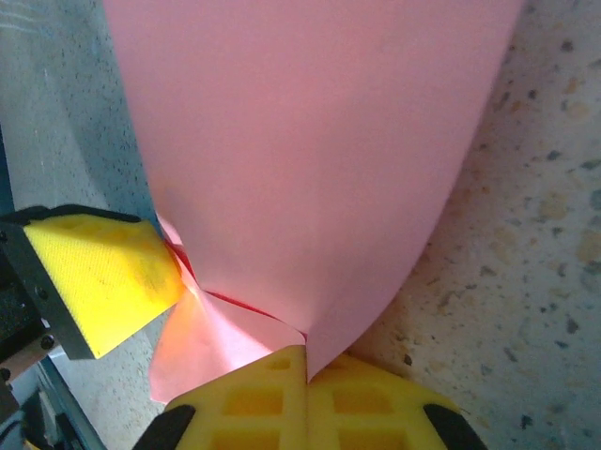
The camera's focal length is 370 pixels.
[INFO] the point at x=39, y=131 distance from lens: 321 mm
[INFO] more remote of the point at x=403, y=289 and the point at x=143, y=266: the point at x=143, y=266
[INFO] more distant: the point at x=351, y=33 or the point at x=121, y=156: the point at x=121, y=156
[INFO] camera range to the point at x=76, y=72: 217 mm
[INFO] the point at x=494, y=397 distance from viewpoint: 63 mm
